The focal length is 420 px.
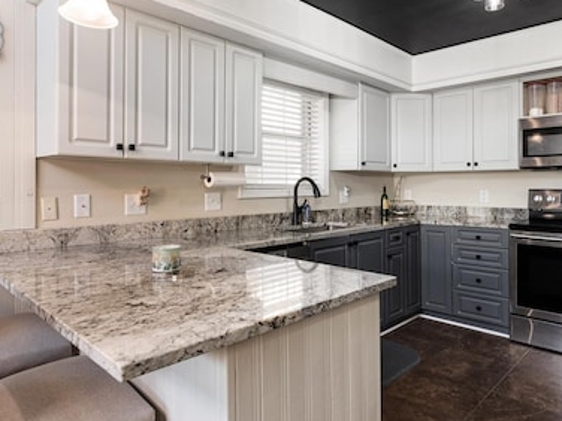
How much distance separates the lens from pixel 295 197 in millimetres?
3391

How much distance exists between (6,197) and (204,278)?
1.32m

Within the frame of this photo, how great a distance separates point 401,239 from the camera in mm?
3668

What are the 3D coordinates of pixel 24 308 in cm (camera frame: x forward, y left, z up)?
(220, 132, -50)

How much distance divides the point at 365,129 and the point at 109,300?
3.09 meters

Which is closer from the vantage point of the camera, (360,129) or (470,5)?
(470,5)

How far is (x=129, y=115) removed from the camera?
2.23 meters

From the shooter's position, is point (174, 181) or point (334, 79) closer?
point (174, 181)

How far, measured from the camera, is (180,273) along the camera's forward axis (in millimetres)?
1521

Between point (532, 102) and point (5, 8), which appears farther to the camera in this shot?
point (532, 102)

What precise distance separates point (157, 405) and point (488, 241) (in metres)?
3.11

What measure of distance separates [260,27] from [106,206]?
1446 mm

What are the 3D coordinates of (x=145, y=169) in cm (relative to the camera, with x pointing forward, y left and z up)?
(262, 84, 26)

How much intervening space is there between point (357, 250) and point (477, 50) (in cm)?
210

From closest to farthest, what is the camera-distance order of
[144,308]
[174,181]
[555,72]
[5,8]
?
[144,308]
[5,8]
[174,181]
[555,72]

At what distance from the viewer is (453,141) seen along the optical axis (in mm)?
3929

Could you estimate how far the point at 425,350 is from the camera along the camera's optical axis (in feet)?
10.4

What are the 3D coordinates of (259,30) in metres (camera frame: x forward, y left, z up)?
(2.61, 0.13, 1.14)

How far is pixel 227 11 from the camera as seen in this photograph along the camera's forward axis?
7.93 feet

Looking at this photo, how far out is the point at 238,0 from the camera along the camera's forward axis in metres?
2.47

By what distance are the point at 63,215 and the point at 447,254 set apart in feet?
10.1

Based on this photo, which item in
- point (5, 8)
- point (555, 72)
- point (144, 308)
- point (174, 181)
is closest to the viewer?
point (144, 308)

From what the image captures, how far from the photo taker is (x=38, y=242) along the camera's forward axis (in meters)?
2.17
